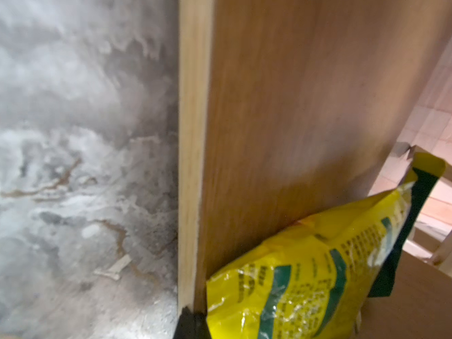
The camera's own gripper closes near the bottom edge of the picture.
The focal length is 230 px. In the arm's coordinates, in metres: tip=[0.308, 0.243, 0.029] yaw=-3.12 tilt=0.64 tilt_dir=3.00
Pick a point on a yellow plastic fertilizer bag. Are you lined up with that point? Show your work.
Yellow plastic fertilizer bag: pixel (287, 297)
Spot straight below the gripper: (172, 290)
Gap right in the image ≈ 0.026 m
Gap up in the image ≈ 0.019 m, after correcting for the viewing angle (in raw pixels, the point is below the landing spot)
Image right, in the arm's axes = (cos(yaw), sin(yaw)) = (cos(-3.12), sin(-3.12)) = (-1.000, -0.022)
Image up, in the arm's axes = (-sin(yaw), cos(yaw)) = (0.022, -1.000)
Move = gap right * image right + gap up * image up = 0.026 * (-1.000, -0.022) + 0.019 * (0.022, -1.000) = (-0.026, -0.020) m
New position = tip + move = (0.308, 0.243) + (-0.026, -0.020) = (0.282, 0.223) m
Length of the move = sqrt((-0.026)^2 + (-0.020)^2) = 0.033 m
Lined up (within 0.02 m)? 0.033 >= 0.02, so no
